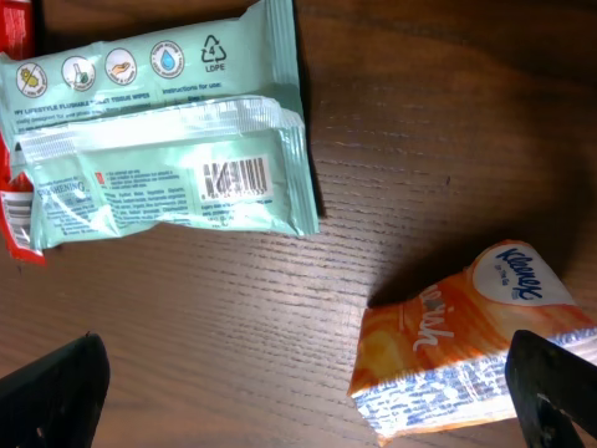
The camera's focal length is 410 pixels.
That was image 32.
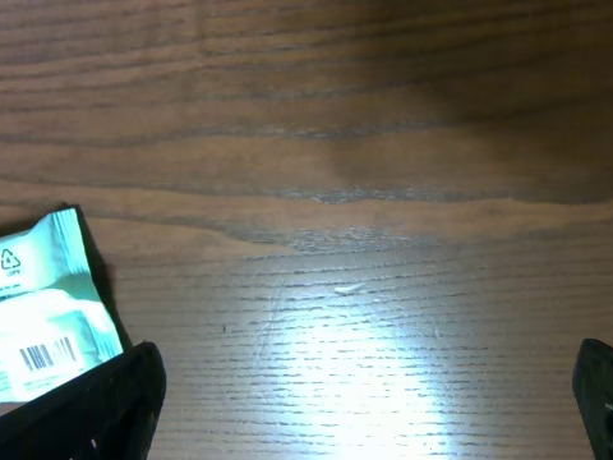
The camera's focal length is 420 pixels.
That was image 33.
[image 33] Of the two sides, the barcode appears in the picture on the left.
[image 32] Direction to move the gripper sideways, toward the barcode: left.
